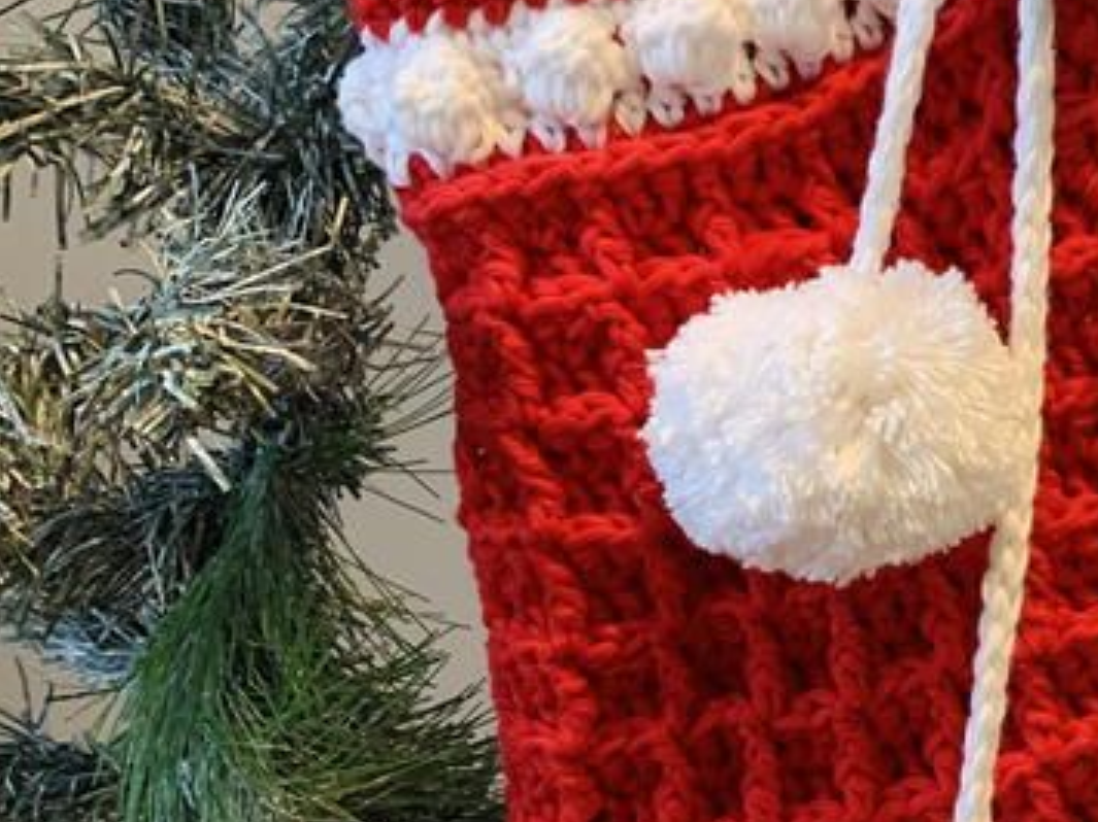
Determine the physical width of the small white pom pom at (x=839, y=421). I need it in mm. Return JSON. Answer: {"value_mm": 71}
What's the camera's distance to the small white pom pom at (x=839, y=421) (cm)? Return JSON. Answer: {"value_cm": 58.5}
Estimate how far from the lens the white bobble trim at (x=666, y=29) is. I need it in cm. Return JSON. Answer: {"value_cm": 61.7}
